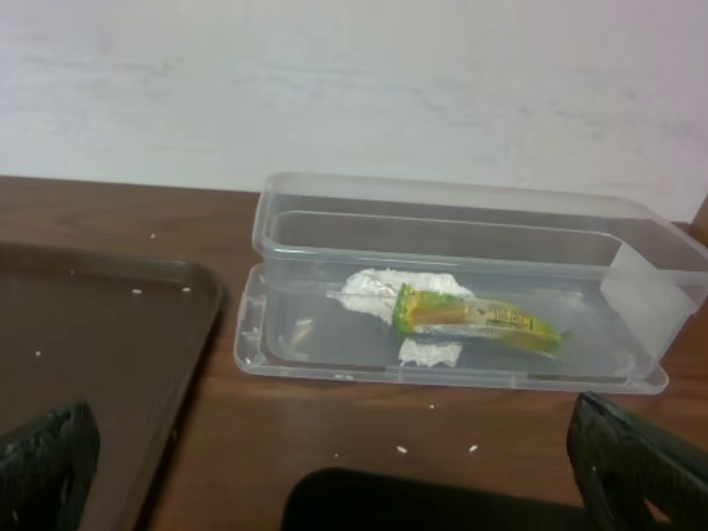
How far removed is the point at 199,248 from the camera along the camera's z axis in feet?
1.539

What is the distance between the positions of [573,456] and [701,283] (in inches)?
11.59

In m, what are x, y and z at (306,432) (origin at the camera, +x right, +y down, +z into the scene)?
(-0.030, 0.105, 0.298)

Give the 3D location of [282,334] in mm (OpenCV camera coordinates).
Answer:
(-56, 53, 371)

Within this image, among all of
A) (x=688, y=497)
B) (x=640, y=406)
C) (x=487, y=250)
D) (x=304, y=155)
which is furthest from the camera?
(x=304, y=155)

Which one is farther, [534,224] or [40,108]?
[40,108]

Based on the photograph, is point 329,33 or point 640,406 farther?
point 329,33

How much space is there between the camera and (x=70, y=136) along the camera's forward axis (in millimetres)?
540

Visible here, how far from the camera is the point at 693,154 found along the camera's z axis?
60.9 centimetres

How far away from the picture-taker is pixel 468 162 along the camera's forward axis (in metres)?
0.591

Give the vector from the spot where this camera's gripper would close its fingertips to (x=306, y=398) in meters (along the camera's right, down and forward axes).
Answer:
(-0.026, 0.056, 0.227)

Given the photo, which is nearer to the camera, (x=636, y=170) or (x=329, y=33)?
(x=329, y=33)

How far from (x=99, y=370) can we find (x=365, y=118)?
0.387 m

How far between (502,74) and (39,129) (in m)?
0.536

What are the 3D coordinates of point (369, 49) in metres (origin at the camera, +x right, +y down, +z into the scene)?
(0.016, -0.233, 0.516)

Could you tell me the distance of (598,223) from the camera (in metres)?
0.425

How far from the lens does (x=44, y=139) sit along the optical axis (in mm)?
540

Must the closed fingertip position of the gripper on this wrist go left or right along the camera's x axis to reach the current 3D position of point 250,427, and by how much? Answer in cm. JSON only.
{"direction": "left", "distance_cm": 5.9}

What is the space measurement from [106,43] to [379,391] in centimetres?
45.9

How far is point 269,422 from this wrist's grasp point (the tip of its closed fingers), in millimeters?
221

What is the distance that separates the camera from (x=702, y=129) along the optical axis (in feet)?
1.946

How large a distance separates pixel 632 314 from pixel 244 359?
29.8cm

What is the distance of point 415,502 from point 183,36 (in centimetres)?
48.9

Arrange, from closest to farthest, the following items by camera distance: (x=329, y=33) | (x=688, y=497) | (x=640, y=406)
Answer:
(x=688, y=497) < (x=640, y=406) < (x=329, y=33)

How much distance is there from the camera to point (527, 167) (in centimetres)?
59.9

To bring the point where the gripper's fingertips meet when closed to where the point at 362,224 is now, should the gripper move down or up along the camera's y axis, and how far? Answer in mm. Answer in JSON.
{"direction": "up", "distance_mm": 69}

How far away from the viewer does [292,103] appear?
1.768ft
